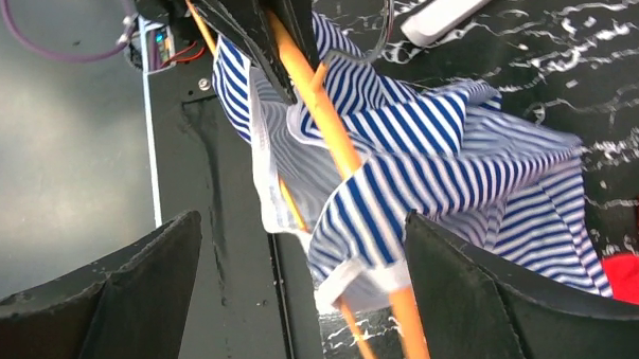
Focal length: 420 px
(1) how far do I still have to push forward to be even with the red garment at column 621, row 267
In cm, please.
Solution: 8.1 cm.
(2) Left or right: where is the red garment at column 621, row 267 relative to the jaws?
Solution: Right.
